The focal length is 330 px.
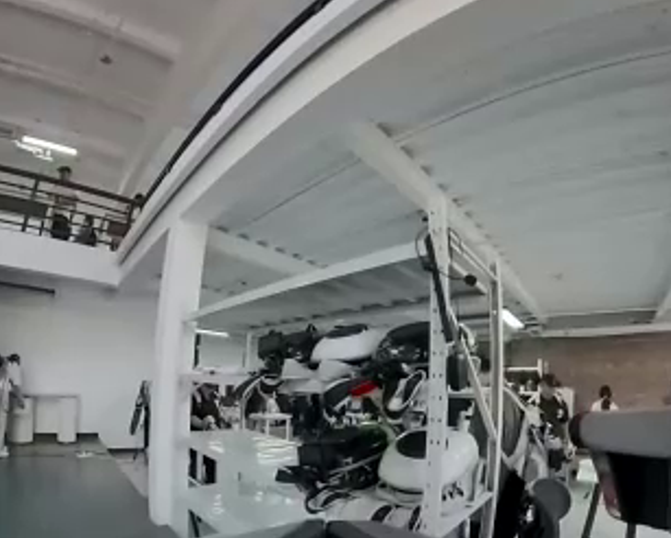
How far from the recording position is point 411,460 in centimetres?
91.9

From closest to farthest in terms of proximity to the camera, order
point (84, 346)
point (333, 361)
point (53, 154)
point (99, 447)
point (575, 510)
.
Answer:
point (333, 361)
point (575, 510)
point (99, 447)
point (84, 346)
point (53, 154)

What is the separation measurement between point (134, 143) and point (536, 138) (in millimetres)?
7515

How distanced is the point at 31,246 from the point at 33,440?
9.678ft

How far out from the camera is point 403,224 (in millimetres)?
3210

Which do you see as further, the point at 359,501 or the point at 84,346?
the point at 84,346

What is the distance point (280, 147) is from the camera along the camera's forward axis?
1.856m

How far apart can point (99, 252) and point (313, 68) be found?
4147mm

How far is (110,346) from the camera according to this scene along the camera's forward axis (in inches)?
184.84

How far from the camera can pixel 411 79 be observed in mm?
1407

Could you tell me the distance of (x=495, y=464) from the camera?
1126mm

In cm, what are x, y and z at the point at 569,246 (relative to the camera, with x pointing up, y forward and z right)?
(35.8, 317.6, 244.8)

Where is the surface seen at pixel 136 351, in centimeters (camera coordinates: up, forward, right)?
(-125.1, 498.2, -341.0)

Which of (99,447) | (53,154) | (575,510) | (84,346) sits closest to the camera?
(575,510)

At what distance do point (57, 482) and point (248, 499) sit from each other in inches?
94.13

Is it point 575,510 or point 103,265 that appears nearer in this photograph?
point 575,510

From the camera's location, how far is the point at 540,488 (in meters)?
0.768

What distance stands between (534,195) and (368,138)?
1.489 m

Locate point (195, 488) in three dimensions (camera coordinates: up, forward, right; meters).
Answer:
(-1.589, 1.961, -1.066)

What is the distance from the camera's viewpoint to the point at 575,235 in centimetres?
295.3

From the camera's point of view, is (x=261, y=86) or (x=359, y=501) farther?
(x=261, y=86)

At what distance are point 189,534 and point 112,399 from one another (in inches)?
144.71

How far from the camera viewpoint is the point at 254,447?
5.812ft
